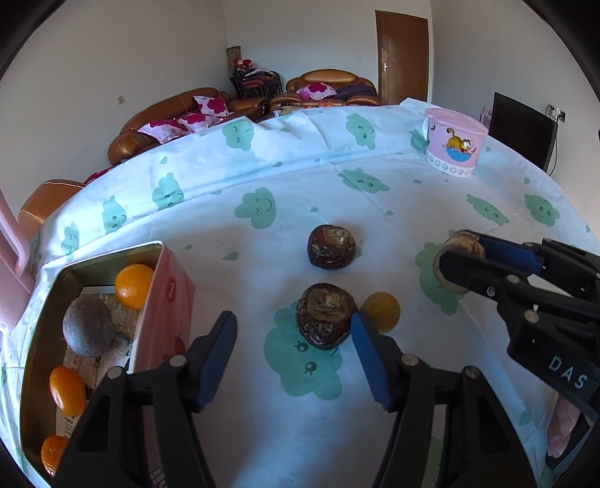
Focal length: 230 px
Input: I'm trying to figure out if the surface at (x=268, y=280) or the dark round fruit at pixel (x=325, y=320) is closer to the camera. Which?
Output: the dark round fruit at pixel (x=325, y=320)
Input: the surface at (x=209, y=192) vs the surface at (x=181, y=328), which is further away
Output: the surface at (x=209, y=192)
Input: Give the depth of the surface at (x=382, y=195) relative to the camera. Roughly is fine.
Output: 23 centimeters
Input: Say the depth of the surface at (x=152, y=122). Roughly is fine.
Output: 162 centimeters
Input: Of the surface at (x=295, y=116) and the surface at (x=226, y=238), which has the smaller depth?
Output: the surface at (x=226, y=238)
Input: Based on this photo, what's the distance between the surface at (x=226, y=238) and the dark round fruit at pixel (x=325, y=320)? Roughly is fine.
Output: 13 centimeters
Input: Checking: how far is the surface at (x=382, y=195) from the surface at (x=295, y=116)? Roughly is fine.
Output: 18 centimeters
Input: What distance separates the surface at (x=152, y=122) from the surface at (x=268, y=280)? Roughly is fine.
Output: 237 centimeters
